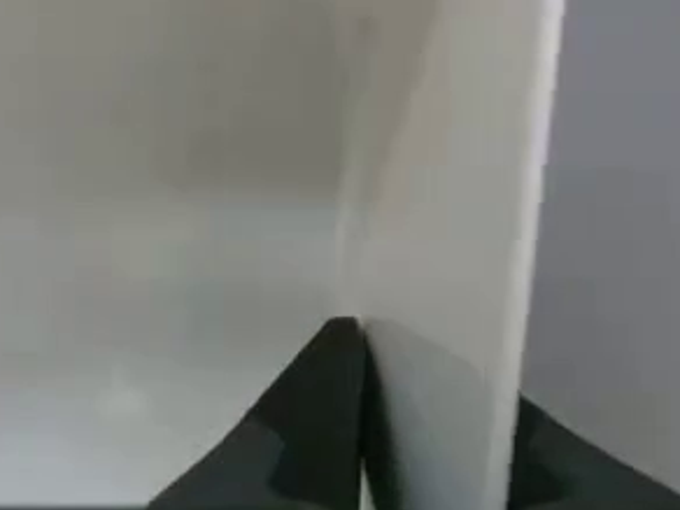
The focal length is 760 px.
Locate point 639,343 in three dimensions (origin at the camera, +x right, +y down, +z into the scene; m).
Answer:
(0.063, 0.019, 0.164)

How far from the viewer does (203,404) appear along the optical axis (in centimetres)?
14.6

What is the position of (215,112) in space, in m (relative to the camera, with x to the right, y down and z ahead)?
(-0.024, -0.027, 0.141)

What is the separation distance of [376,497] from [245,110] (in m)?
0.077

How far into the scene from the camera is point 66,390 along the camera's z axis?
0.141 meters

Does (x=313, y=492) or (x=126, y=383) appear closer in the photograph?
(x=313, y=492)

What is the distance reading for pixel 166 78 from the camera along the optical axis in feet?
0.456

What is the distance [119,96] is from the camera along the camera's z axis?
138 mm

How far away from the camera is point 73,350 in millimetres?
141

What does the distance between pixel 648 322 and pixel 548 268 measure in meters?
0.026

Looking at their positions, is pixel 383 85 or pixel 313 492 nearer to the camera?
pixel 313 492

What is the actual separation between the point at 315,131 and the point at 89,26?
0.152 feet

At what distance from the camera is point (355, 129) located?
147mm

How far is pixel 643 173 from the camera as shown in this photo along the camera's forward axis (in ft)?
0.525

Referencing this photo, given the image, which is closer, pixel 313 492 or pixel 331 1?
pixel 313 492

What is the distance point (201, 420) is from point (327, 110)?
6.5 centimetres

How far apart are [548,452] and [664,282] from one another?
109mm

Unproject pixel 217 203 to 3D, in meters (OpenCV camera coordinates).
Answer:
(-0.024, -0.010, 0.143)

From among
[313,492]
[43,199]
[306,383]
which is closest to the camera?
[313,492]

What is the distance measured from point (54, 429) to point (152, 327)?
27 millimetres

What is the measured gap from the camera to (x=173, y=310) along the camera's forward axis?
144 mm

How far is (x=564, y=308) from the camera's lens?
6.30 inches

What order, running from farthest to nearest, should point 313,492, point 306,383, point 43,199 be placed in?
1. point 43,199
2. point 306,383
3. point 313,492
